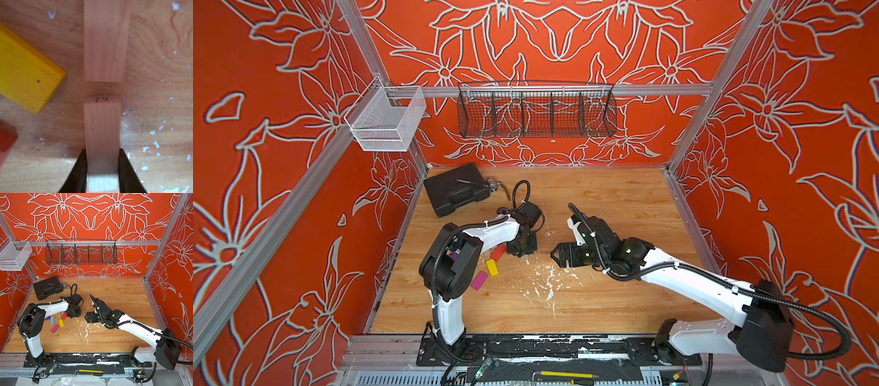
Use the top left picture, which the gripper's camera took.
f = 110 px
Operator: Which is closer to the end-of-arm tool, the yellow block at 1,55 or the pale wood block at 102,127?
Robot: The pale wood block sits closer.
